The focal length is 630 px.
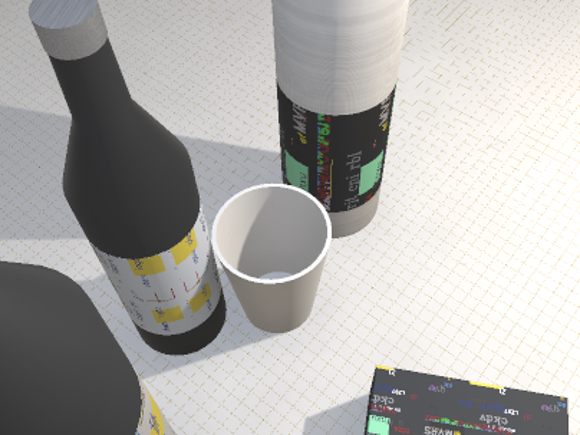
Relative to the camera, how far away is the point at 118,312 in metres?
0.531

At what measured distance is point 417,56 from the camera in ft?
2.296

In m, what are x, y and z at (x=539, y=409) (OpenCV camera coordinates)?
(0.165, 0.127, 0.415)

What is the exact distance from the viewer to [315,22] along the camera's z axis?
38.2cm

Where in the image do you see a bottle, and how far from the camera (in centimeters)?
(129,184), 34.3 centimeters

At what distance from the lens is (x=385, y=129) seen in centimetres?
48.3

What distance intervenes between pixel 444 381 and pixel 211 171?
0.995 feet

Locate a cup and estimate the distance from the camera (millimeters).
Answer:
(272, 250), 523 millimeters

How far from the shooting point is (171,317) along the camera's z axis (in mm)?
452

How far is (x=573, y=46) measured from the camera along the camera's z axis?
2.303ft

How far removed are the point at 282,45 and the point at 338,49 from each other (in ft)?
0.142

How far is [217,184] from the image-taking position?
23.87 inches

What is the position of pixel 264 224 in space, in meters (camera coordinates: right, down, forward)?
(-0.020, 0.006, 0.498)

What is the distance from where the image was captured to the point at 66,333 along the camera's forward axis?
0.817ft
